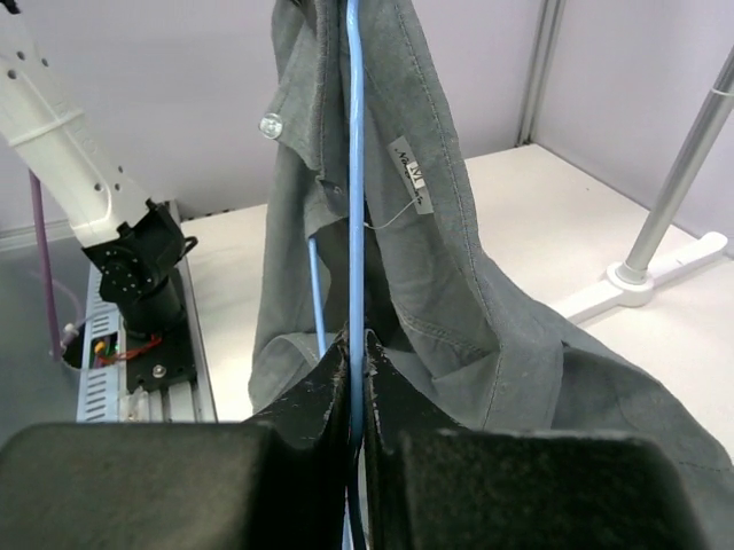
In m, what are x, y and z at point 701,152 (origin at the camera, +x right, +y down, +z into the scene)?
(0.327, -0.123, 0.434)

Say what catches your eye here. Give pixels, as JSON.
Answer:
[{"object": "shirt", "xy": [459, 264]}]

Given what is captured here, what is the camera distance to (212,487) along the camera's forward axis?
0.031m

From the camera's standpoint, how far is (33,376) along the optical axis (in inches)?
19.11

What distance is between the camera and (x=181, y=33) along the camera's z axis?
0.628 m

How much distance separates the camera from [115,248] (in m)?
0.425

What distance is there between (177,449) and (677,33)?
2.768 feet

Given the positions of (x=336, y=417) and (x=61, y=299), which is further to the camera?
(x=61, y=299)

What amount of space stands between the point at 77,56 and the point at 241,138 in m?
0.244

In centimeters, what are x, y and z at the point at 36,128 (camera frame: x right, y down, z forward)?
(-27.0, -12.3, 36.3)

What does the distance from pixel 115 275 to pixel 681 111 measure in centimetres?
79.0

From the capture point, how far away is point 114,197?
414 millimetres

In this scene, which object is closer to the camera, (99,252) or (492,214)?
(99,252)

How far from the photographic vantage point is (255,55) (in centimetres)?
68.2

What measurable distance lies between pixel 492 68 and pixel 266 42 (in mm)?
430

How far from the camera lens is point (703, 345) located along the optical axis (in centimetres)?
50.4

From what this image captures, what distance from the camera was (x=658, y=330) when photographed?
522 mm
